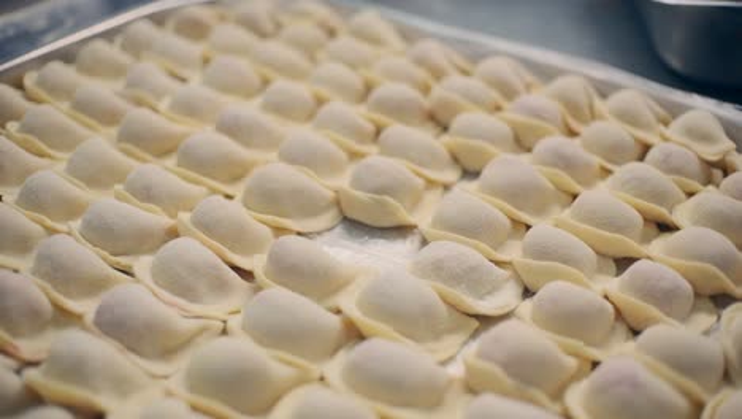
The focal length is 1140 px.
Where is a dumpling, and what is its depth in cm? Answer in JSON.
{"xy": [408, 313], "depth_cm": 53.6}
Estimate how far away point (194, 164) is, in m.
0.636
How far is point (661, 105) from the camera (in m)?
0.687
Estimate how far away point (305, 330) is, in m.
0.527
